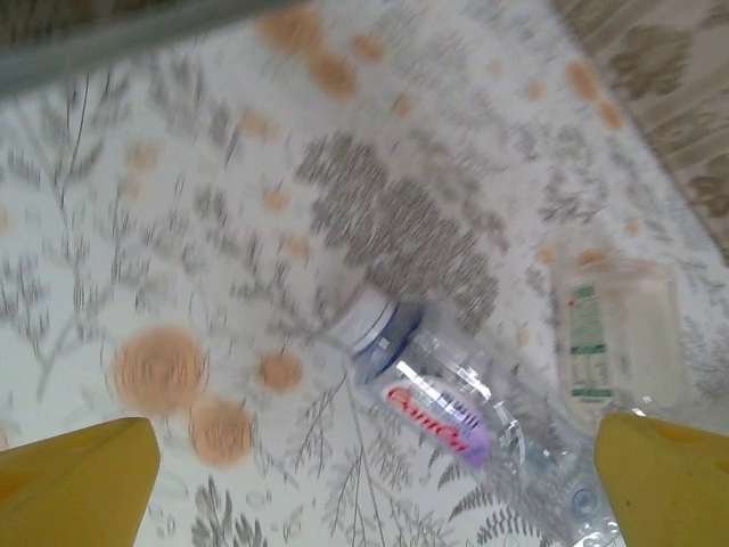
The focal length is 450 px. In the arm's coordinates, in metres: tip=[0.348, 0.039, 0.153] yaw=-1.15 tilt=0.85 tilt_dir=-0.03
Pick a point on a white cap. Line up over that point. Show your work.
White cap: at (360, 319)
Going straight down, the gripper lands at: (250, 421)
Offset right in the picture: about 0.040 m
Offset up in the picture: about 0.046 m
Picture right, in the arm's axes = (cos(yaw), sin(yaw)) = (cos(-1.15), sin(-1.15)) = (0.408, -0.913)
Picture up, in the arm's axes = (-sin(yaw), cos(yaw)) = (0.913, 0.408)
Move = offset right * picture right + offset up * picture up = 0.040 * (0.408, -0.913) + 0.046 * (0.913, 0.408) = (0.058, -0.018) m
Target = tip + move = (0.348, 0.039) + (0.058, -0.018) = (0.406, 0.021) m
Length of the move = sqrt(0.058^2 + (-0.018)^2) = 0.061 m
Lined up before the move (within 0.02 m)? 0.061 >= 0.02, so no
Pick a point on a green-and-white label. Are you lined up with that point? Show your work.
Green-and-white label: at (590, 384)
Going straight down, the gripper lands at: (250, 421)
Offset right in the picture: about 0.196 m
Offset up in the picture: about 0.016 m
Picture right, in the arm's axes = (cos(yaw), sin(yaw)) = (cos(-1.15), sin(-1.15)) = (0.408, -0.913)
Picture up, in the arm's axes = (-sin(yaw), cos(yaw)) = (0.913, 0.408)
Move = offset right * picture right + offset up * picture up = 0.196 * (0.408, -0.913) + 0.016 * (0.913, 0.408) = (0.095, -0.172) m
Target = tip + move = (0.348, 0.039) + (0.095, -0.172) = (0.443, -0.133) m
Length of the move = sqrt(0.095^2 + (-0.172)^2) = 0.196 m
Lined up (within 0.02 m)? 0.196 >= 0.02, so no
